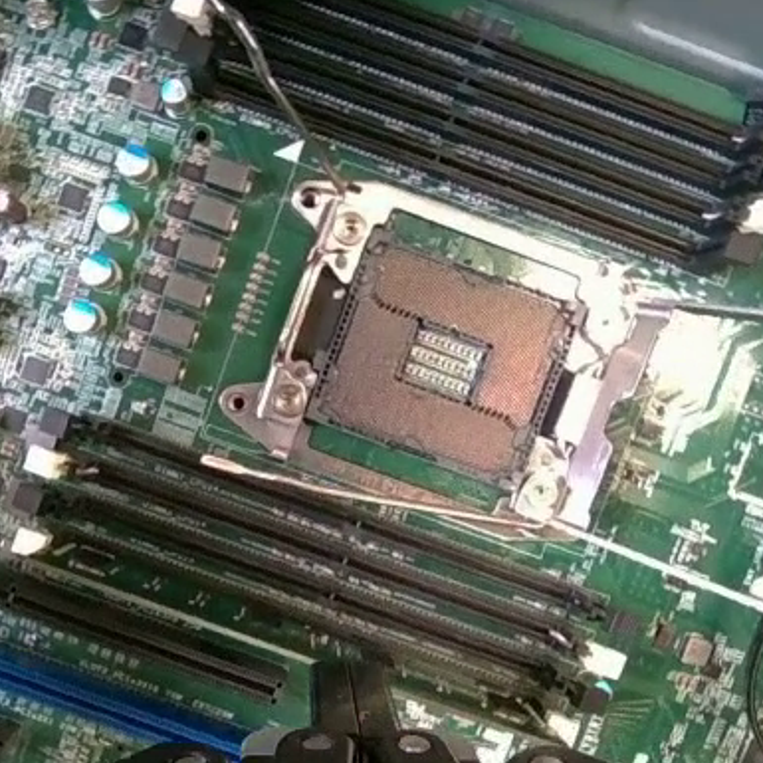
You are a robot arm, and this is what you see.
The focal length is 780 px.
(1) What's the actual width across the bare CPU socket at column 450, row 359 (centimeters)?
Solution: roughly 5.8 centimeters
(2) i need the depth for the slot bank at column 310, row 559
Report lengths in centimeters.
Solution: roughly 20.7 centimeters
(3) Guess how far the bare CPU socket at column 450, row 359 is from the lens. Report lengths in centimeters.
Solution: roughly 20.4 centimeters
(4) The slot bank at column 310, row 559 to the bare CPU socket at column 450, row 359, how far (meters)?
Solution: roughly 0.064 meters
